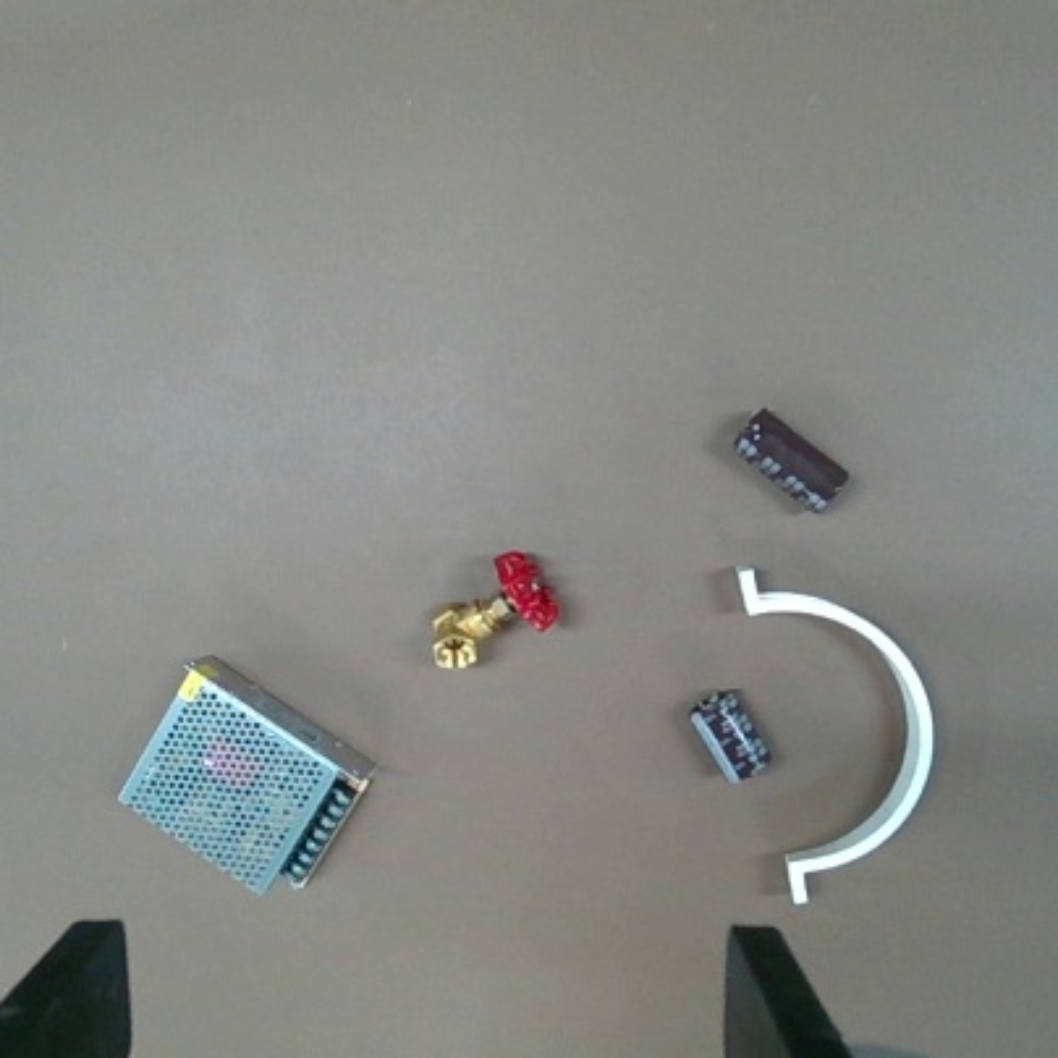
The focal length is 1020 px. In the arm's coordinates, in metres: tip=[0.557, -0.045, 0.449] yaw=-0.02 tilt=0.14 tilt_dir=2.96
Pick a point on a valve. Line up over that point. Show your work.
Valve: pixel (525, 598)
Spot straight below the gripper: (580, 650)
Gap right in the picture ≈ -0.028 m
Gap up in the picture ≈ 0.035 m
Picture right, in the arm's axes = (cos(yaw), sin(yaw)) = (cos(-0.02), sin(-0.02)) = (1.000, -0.020)
Picture up, in the arm's axes = (-sin(yaw), cos(yaw)) = (0.020, 1.000)
Move = gap right × picture right + gap up × picture up = -0.028 × (1.000, -0.020) + 0.035 × (0.020, 1.000) = (-0.027, 0.036) m
New position = tip + move = (0.557, -0.045) + (-0.027, 0.036) = (0.530, -0.009) m
Length of the move = √((-0.027)² + 0.036²) = 0.045 m
Already lined up (within 0.02 m)? 0.045 ≥ 0.02, so no
